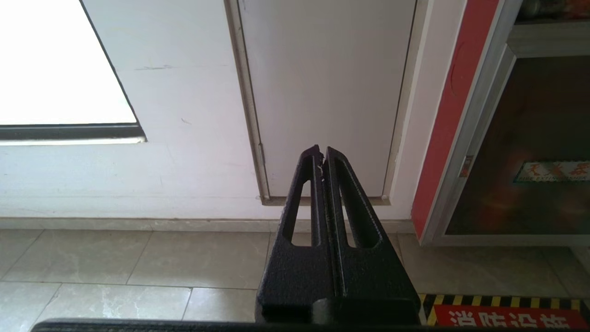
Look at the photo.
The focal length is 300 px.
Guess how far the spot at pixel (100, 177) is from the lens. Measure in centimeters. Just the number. 128.7
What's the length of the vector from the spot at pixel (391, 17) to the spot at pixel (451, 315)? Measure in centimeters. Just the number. 105.7
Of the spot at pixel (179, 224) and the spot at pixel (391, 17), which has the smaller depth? spot at pixel (391, 17)
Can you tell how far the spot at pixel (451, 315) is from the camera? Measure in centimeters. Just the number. 110.2
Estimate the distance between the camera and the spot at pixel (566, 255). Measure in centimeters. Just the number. 123.0
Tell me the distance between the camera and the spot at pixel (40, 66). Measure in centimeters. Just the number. 105.7
